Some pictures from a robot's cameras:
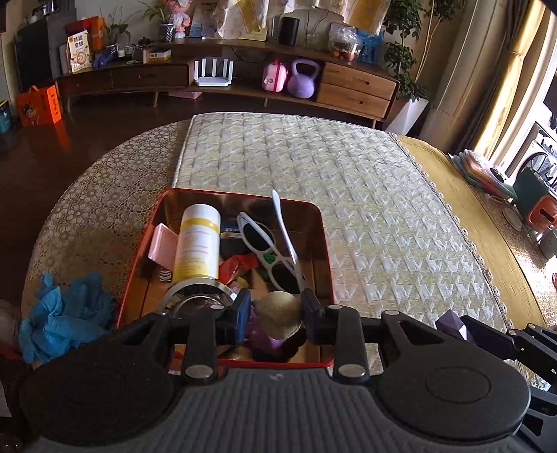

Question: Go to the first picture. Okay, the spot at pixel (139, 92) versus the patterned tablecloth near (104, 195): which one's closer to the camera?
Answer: The patterned tablecloth near (104, 195), I think.

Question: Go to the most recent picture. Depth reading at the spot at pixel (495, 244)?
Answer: Estimated at 42.7 cm.

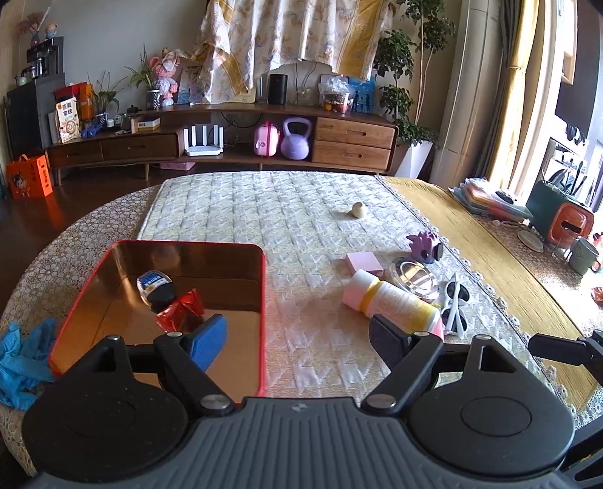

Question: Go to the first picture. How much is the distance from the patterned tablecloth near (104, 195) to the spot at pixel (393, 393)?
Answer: About 43.3 cm.

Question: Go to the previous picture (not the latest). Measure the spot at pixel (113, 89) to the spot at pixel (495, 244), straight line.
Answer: Around 215.9 cm, point to point.

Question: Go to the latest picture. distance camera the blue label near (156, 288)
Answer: The depth is 28.4 cm.

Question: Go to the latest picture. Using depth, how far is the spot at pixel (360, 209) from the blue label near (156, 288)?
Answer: They're about 36.4 cm apart.

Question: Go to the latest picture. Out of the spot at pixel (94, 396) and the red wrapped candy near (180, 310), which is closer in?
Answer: Looks like the spot at pixel (94, 396).

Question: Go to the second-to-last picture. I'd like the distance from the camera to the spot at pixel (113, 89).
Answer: Roughly 137.9 cm from the viewpoint.

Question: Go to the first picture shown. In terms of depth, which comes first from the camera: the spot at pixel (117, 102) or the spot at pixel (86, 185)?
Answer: The spot at pixel (86, 185) is in front.

